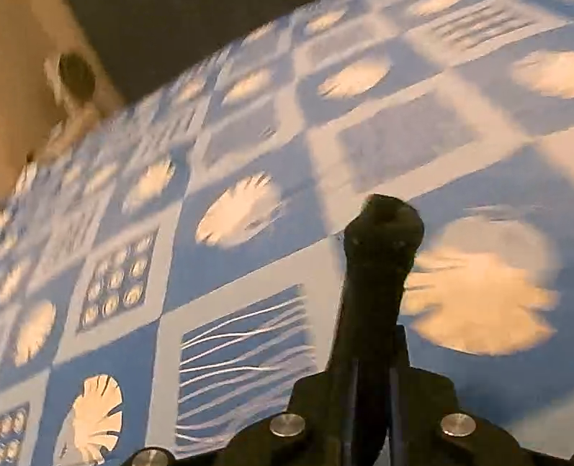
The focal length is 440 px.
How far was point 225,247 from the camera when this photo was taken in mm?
538

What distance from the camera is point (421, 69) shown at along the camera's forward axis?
0.625m

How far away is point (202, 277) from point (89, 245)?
38.5 cm

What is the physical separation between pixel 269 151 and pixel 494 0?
0.540 m

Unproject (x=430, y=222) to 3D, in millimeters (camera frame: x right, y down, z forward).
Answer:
(130, -10, 391)

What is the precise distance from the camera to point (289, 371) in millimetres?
357

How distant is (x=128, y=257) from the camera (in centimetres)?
65.9

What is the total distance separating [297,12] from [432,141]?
108.6cm

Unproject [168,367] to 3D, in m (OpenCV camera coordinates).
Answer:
(-0.127, 0.137, 0.438)

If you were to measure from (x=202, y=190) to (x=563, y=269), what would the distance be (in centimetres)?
53.0

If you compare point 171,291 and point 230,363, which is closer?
point 230,363

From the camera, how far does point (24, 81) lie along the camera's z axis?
231.0cm

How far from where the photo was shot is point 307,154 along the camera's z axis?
1.958 feet

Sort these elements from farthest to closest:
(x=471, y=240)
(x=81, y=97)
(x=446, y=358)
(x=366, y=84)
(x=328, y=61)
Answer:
(x=81, y=97), (x=328, y=61), (x=366, y=84), (x=471, y=240), (x=446, y=358)

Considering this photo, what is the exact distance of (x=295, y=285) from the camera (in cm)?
42.6

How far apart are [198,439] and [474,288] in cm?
26.4

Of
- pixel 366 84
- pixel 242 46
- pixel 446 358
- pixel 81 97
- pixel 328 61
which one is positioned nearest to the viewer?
pixel 446 358

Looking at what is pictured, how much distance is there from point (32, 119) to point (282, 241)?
97.12 inches

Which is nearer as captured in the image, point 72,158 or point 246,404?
point 246,404

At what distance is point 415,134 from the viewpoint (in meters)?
0.502

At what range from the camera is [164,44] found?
9.002 ft

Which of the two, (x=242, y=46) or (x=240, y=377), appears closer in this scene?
(x=240, y=377)

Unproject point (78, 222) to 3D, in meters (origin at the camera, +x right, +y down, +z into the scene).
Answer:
(-0.466, -0.022, 0.912)
